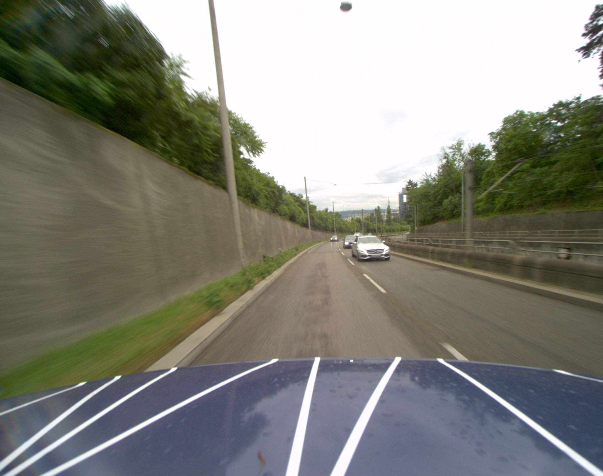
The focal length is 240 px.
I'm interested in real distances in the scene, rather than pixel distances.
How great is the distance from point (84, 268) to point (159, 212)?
2063mm

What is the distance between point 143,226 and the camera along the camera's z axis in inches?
193

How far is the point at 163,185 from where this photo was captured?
224 inches

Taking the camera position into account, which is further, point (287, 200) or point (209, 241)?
point (287, 200)

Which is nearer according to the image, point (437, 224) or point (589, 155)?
point (589, 155)

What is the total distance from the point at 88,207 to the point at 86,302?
1.40 metres

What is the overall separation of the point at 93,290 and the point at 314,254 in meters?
17.5

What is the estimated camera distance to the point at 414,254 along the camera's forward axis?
43.8 feet

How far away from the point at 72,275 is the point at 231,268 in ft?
17.6

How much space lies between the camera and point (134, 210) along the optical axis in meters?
4.73

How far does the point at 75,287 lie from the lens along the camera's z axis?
3427 mm

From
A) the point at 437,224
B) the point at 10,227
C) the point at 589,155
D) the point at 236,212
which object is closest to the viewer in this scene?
the point at 10,227

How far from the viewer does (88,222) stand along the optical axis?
12.4 ft

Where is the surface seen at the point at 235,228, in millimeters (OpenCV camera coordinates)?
(-2590, -395, 9734)

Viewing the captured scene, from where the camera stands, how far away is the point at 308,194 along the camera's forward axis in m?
42.9

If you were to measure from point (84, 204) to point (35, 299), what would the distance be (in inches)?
57.3

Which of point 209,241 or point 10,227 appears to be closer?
point 10,227

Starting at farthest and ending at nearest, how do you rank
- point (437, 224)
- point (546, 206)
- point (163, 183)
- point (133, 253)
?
point (437, 224) > point (546, 206) > point (163, 183) > point (133, 253)

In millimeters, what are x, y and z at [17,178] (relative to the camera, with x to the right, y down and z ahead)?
(-3289, -689, 3032)

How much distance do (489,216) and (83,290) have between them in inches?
1754

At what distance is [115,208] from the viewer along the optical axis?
4294 millimetres

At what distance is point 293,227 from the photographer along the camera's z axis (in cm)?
2651

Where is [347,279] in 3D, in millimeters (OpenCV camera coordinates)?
(1741, 1531, 8822)
